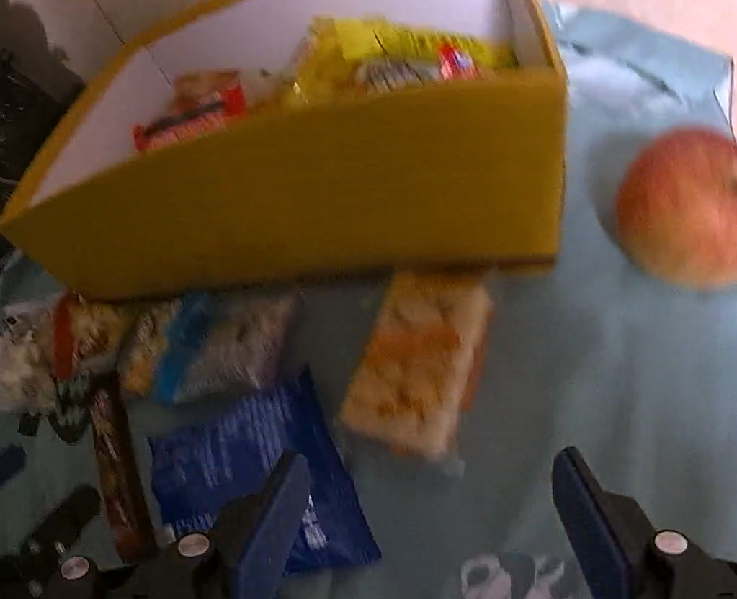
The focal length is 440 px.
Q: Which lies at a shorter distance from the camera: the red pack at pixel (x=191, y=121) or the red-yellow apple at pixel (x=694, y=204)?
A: the red-yellow apple
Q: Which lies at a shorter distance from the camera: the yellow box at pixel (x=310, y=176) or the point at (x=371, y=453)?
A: the yellow box at pixel (x=310, y=176)
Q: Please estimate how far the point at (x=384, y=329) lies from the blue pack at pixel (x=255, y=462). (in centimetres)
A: about 8.0 centimetres
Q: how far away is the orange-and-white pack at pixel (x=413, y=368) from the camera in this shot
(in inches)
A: about 7.0 inches
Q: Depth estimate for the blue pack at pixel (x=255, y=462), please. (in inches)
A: about 7.0 inches
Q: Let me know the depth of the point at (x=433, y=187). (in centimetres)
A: about 16.5 centimetres
